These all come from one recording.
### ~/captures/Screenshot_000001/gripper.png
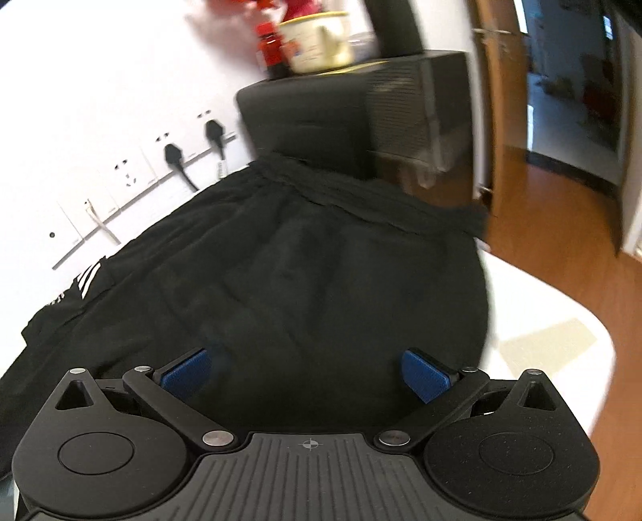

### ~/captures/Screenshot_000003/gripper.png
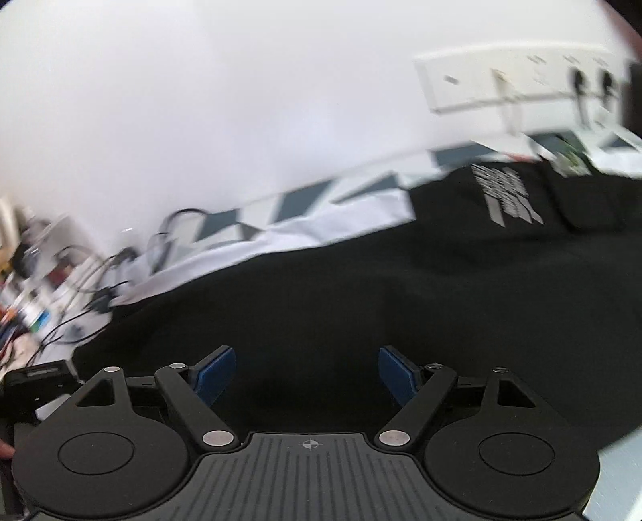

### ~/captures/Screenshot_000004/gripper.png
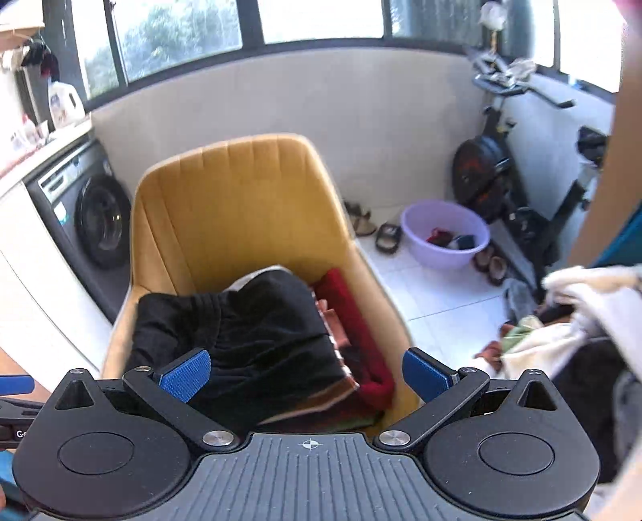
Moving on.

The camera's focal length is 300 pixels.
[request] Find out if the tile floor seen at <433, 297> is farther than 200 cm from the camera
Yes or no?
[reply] no
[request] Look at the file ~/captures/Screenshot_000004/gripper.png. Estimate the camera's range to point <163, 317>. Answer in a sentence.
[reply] It's about 52.2 cm away.
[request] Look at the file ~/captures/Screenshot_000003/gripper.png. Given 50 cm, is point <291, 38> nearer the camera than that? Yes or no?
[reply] yes
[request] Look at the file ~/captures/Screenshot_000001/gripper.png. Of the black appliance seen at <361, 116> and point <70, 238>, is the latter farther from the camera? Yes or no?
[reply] yes
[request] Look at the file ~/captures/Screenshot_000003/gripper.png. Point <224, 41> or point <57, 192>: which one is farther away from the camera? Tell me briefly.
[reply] Probably point <57, 192>.
